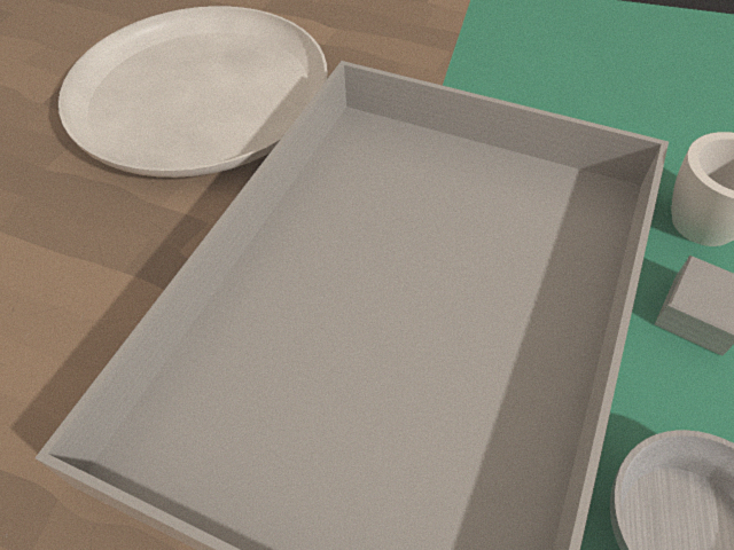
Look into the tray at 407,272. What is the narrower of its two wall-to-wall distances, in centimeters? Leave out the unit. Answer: 17
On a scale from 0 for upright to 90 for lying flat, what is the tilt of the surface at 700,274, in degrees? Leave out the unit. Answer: 90
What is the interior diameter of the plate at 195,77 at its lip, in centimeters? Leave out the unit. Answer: 15
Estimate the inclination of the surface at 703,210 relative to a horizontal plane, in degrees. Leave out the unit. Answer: 84
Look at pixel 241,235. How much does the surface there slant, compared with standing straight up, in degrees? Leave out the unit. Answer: 0
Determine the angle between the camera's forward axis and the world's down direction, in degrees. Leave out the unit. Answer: 36
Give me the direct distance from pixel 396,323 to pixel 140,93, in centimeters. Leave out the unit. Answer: 22
